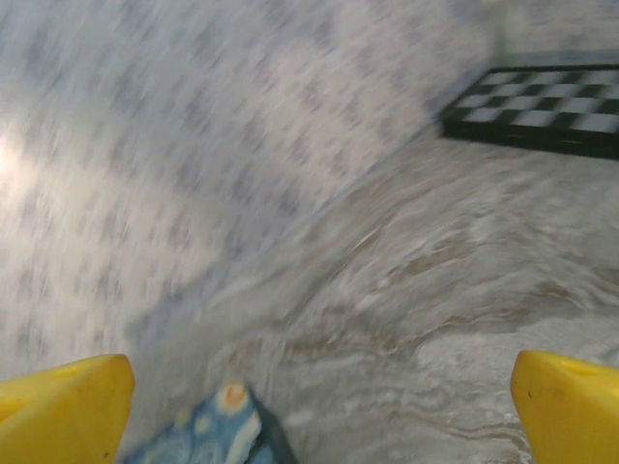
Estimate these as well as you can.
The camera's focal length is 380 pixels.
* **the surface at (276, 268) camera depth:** 580 millimeters.
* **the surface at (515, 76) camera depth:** 653 millimeters.
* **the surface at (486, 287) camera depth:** 418 millimeters.
